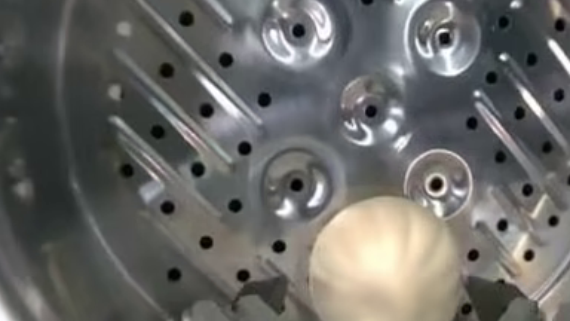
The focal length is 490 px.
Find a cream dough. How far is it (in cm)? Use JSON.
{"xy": [385, 260], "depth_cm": 24.1}
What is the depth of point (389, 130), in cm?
24.9
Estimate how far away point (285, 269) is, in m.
0.25
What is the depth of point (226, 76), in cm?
22.9
